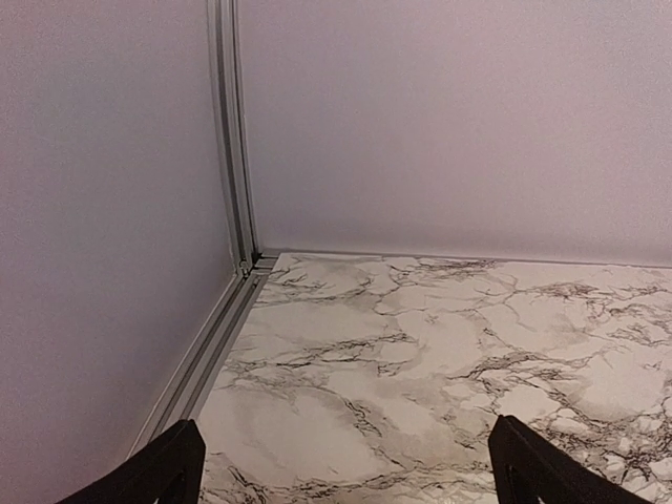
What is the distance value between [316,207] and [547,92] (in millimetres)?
357

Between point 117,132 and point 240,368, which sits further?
point 240,368

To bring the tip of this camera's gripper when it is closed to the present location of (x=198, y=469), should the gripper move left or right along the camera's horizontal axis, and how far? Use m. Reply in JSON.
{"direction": "left", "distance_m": 0.045}

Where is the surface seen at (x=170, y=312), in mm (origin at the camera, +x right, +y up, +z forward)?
(-181, -56, 342)

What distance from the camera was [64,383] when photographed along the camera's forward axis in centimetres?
18.8

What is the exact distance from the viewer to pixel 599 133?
0.386 metres

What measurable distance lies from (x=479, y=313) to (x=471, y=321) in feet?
0.062

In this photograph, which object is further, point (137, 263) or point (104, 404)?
point (137, 263)

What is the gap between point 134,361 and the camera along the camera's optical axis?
276 millimetres

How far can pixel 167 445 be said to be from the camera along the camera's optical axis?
7.5cm

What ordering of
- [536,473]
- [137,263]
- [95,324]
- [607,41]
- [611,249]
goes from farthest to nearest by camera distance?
[611,249] > [607,41] > [137,263] > [95,324] > [536,473]

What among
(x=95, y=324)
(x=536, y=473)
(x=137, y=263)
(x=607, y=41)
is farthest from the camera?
(x=607, y=41)

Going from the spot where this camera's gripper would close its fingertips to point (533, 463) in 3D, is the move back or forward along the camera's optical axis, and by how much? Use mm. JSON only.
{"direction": "back", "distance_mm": 26}

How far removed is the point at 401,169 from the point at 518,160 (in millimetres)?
162

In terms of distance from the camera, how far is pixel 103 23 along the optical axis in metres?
0.195

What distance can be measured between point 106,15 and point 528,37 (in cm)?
46.0

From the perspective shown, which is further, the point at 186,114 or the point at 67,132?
the point at 186,114

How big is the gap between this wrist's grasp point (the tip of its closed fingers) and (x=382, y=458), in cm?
15.8

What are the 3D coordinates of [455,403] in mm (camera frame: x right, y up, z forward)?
(91, -117, 261)

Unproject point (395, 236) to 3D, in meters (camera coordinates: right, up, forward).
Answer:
(0.075, 0.032, 0.499)

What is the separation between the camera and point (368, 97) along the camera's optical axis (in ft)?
1.358

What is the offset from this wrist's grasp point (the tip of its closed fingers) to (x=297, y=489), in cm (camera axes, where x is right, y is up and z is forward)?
(-3.1, -9.9, 10.7)

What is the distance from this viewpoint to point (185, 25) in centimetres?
31.4

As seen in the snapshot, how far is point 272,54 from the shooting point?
398 mm

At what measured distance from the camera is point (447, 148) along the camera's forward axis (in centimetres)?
43.2

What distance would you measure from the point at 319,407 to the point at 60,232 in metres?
0.234

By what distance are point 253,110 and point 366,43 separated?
173 millimetres
